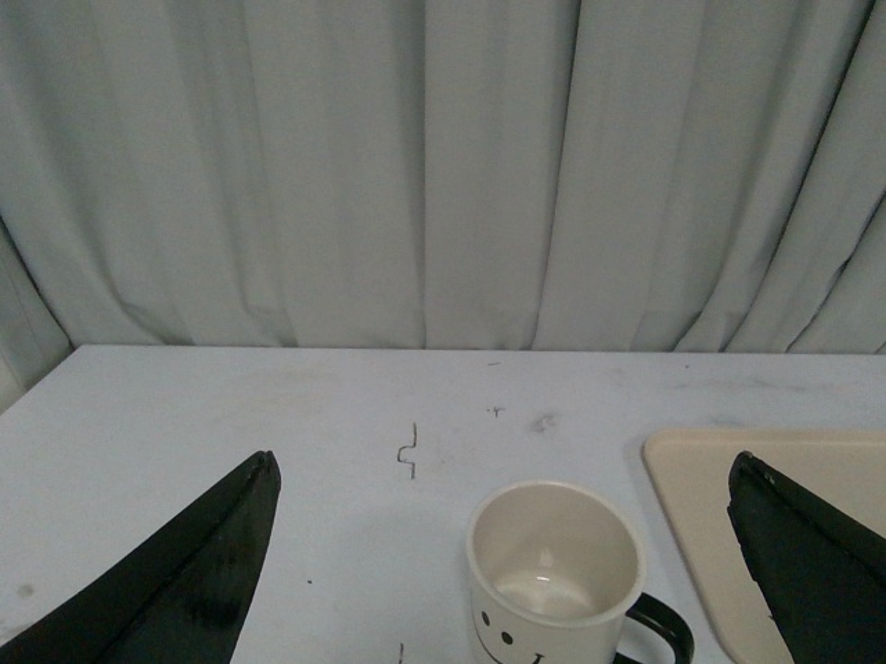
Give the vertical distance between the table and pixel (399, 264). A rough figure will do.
Approx. 12 cm
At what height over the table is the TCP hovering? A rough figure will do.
Approx. 26 cm
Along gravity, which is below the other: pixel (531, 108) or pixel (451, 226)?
Pixel (451, 226)
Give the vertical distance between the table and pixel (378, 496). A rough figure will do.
Approx. 0 cm
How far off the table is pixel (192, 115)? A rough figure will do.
Approx. 26 cm
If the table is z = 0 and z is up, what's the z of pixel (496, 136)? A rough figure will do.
Approx. 24 cm
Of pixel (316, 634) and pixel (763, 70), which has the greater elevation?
Pixel (763, 70)
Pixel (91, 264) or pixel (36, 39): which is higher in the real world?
Pixel (36, 39)
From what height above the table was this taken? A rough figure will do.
Approx. 33 cm
